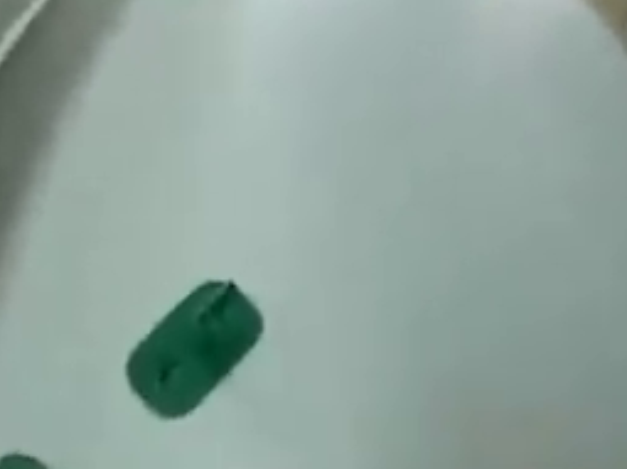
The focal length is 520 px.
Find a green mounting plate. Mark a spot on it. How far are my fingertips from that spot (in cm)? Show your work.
Where the fingertips would meet: at (342, 467), depth: about 12.4 cm
Green mounting plate: at (207, 335), depth: about 14.6 cm
Forward = object depth - fingertip depth = 14.6 - 12.4 = 2.2 cm
Right of the fingertips: about -3.9 cm
Down from the fingertips: about -3.1 cm
Straight-line distance = sqrt(forward^2 + right^2 + down^2) = sqrt(2.2^2 + (-3.9)^2 + (-3.1)^2) = 5.4 cm
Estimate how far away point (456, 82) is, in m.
0.221
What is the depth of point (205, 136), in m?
0.208
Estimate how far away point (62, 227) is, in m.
0.185
